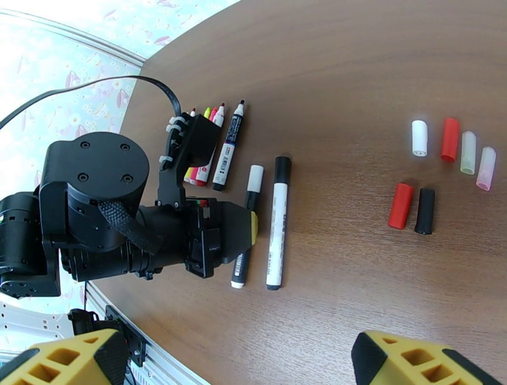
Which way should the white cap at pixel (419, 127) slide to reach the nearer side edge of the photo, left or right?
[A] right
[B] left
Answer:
A
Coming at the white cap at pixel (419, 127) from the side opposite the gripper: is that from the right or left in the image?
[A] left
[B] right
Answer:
B
